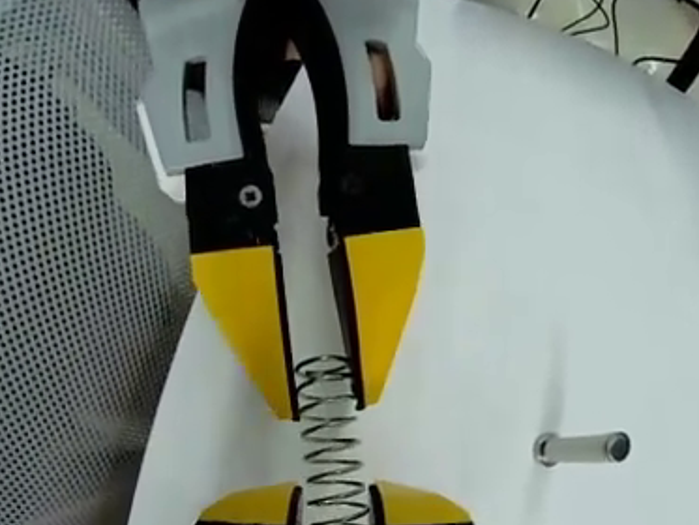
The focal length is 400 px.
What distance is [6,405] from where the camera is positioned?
0.116 metres

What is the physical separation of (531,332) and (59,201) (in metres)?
0.237

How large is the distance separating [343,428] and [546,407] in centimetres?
10.2

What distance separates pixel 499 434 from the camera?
0.166 metres

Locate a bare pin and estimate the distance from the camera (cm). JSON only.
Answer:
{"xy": [581, 450], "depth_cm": 12.8}

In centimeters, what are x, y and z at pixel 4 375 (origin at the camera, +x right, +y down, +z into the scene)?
(-14.8, 4.3, 11.8)

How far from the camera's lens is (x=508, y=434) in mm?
166

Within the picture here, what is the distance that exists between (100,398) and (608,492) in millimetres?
273

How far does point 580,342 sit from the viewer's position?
0.188 m

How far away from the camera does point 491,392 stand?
175 millimetres

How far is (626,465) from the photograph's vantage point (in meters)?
0.158

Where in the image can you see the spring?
(334, 454)

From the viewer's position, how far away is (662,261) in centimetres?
21.7

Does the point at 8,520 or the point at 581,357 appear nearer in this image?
the point at 8,520

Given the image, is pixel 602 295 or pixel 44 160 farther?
pixel 602 295

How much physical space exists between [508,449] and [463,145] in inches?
7.15

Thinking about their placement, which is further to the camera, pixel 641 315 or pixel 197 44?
pixel 641 315

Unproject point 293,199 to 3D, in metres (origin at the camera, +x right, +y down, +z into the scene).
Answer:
(-0.031, -0.035, 0.219)

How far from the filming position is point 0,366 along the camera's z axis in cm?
11.7
